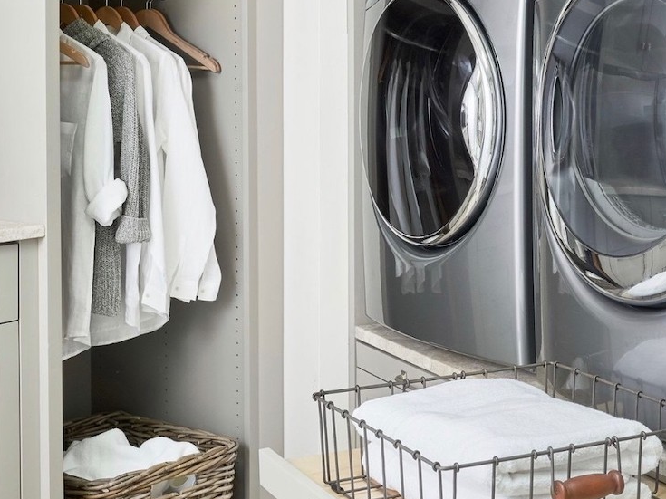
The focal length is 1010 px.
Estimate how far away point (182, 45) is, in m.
2.762
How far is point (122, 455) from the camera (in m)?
2.600
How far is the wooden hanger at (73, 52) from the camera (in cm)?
244.7
